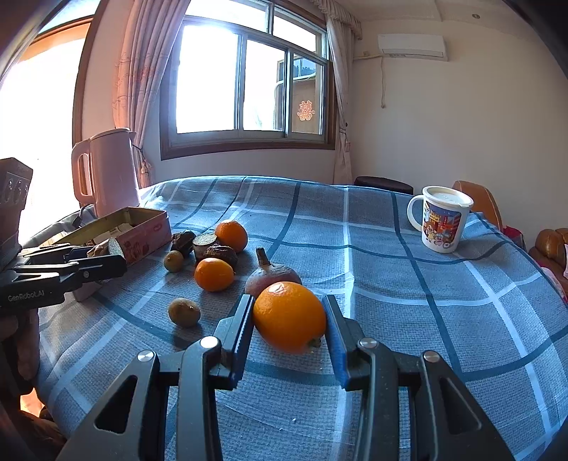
Input: What's the depth of point (450, 273) in this frame? Give it in mm. A rough figure will do. Leave out the unit.
Output: 250
Input: Report the depth difference of point (332, 70) with respect to point (420, 249). Give it in mm. A rough figure will do. Leave out the unit.
Output: 1481
Input: Give me the depth of point (235, 259). Give it in mm. A rough figure will do. Leave out the unit.
Output: 254
Input: quick check: point (333, 395) or point (466, 249) closer to cam?
Output: point (333, 395)
Input: Straight-line distance, point (332, 70) to point (420, 249)? Give it in mm. A rough figure will do. Leave out the unit.
Output: 2447
Input: What is the depth value of point (374, 146)? Give it in mm. A rough figure will do. Leave out the unit.
Output: 2210
